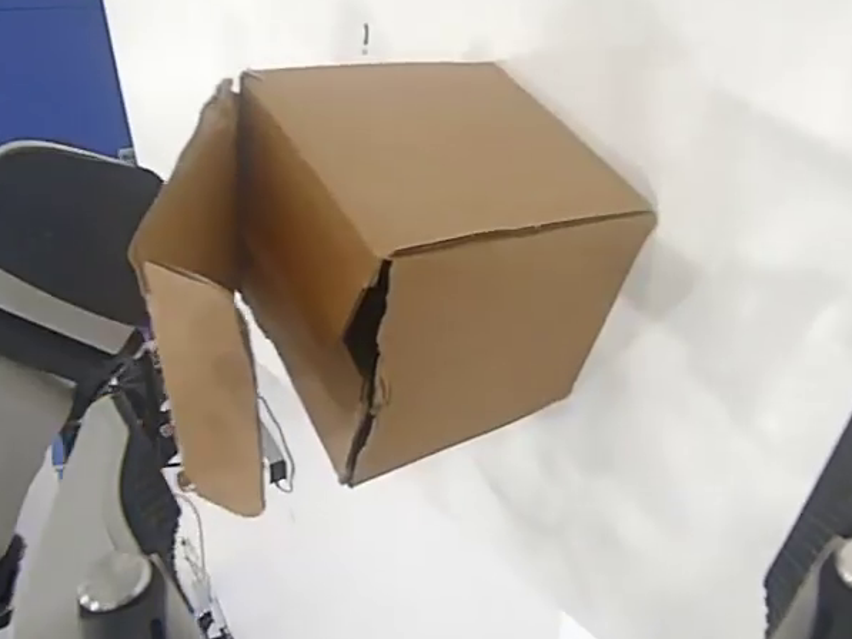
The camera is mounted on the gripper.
Quick check: width of the cube at (440, 263) (centimeters)? ~12.5 cm
i need the depth for the cube at (440, 263)
I need it in centimeters. ~14.8 cm
